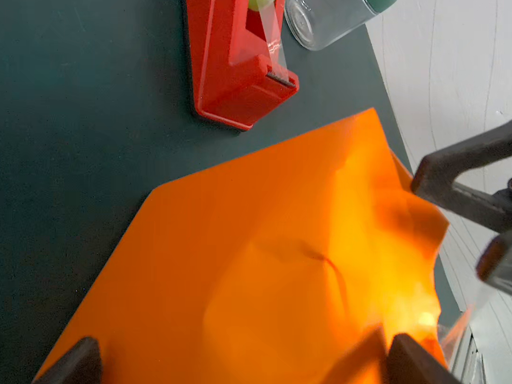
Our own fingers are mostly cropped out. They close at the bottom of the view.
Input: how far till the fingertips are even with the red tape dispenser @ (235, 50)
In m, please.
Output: 0.175 m.
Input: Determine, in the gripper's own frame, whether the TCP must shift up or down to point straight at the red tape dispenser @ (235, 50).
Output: Up.
